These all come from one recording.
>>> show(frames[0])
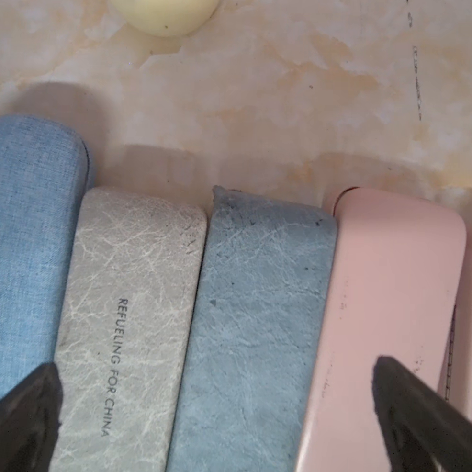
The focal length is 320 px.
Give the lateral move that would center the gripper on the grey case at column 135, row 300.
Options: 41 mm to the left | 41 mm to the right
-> 41 mm to the left
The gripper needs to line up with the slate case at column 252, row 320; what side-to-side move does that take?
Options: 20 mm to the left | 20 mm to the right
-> 20 mm to the right
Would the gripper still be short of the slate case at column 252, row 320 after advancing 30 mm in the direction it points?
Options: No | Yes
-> Yes
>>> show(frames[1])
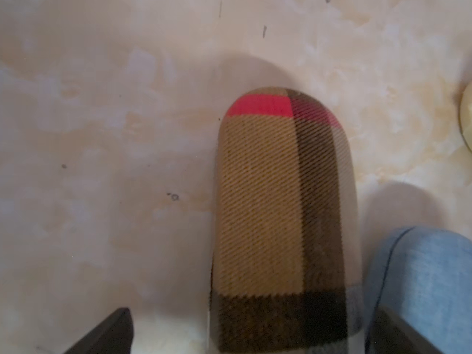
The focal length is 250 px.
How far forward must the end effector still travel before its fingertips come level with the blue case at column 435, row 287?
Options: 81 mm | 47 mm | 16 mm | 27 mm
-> 16 mm
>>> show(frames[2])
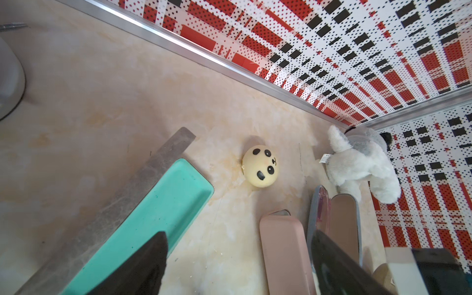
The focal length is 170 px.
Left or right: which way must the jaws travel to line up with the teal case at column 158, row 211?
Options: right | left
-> left
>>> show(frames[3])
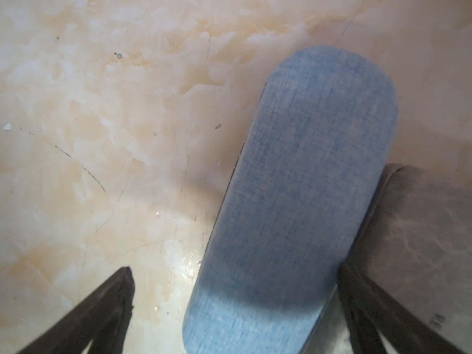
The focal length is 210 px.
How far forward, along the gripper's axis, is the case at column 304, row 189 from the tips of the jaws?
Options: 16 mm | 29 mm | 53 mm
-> 16 mm
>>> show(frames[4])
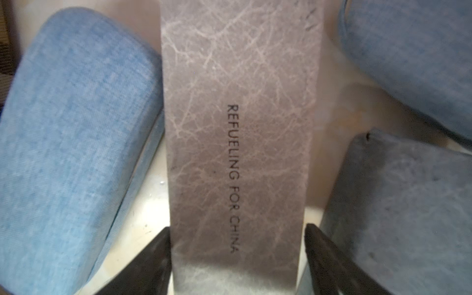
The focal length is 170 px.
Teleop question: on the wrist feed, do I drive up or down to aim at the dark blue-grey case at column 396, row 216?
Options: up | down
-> up
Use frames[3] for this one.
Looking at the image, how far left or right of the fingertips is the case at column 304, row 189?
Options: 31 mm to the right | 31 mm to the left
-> 31 mm to the right
